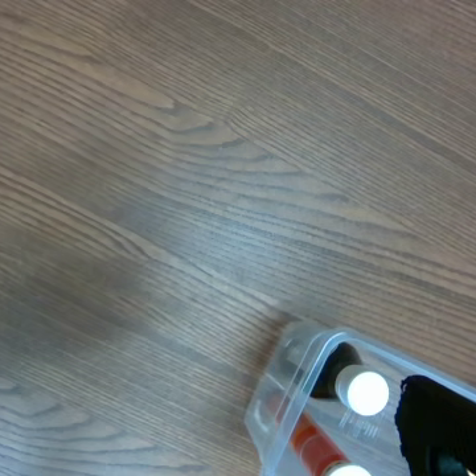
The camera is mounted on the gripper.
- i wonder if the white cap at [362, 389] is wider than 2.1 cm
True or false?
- True
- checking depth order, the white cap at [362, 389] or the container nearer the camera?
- The white cap
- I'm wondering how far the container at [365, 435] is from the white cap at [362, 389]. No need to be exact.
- Around 16 cm
